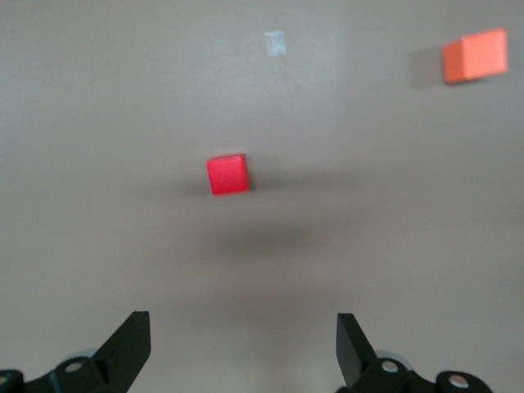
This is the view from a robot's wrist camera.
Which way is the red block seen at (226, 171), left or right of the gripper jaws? left
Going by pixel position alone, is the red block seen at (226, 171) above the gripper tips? yes
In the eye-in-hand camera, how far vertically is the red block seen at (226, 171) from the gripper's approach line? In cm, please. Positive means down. -7.7
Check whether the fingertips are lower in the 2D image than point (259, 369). no
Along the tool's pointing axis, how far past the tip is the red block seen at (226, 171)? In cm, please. 27.5
